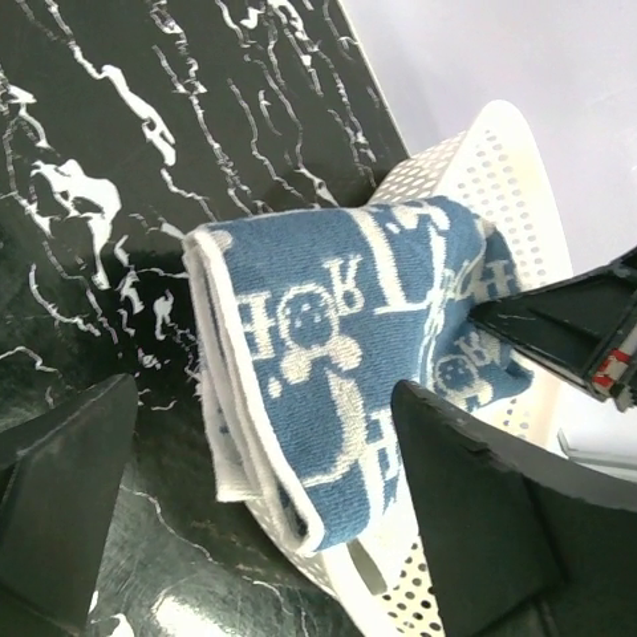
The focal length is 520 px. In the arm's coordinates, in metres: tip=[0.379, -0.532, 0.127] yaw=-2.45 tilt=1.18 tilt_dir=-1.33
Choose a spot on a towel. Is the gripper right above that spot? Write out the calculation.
Towel: at (325, 305)
Going straight down, the gripper lands at: (84, 386)
Error right in the picture ≈ 0.050 m
Error up in the picture ≈ 0.032 m
Picture right, in the arm's axes = (cos(yaw), sin(yaw)) = (cos(-2.45), sin(-2.45)) = (-0.770, -0.638)
Picture up, in the arm's axes = (-sin(yaw), cos(yaw)) = (0.638, -0.770)
Move = error right × picture right + error up × picture up = 0.050 × (-0.770, -0.638) + 0.032 × (0.638, -0.770) = (-0.018, -0.057) m
New position = tip + move = (0.379, -0.532) + (-0.018, -0.057) = (0.361, -0.589) m
Length of the move = √((-0.018)² + (-0.057)²) = 0.060 m
Lined up (within 0.02 m)? 0.060 ≥ 0.02, so no
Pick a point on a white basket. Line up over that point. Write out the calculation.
White basket: at (487, 166)
Going straight down, the gripper lands at: (84, 386)
Error right in the picture ≈ 0.288 m
Error up in the picture ≈ 0.173 m
Picture right, in the arm's axes = (cos(yaw), sin(yaw)) = (cos(-2.45), sin(-2.45)) = (-0.770, -0.638)
Picture up, in the arm's axes = (-sin(yaw), cos(yaw)) = (0.638, -0.770)
Move = error right × picture right + error up × picture up = 0.288 × (-0.770, -0.638) + 0.173 × (0.638, -0.770) = (-0.111, -0.317) m
New position = tip + move = (0.379, -0.532) + (-0.111, -0.317) = (0.268, -0.849) m
Length of the move = √((-0.111)² + (-0.317)²) = 0.336 m
Lined up before the move (within 0.02 m)? 0.336 ≥ 0.02, so no
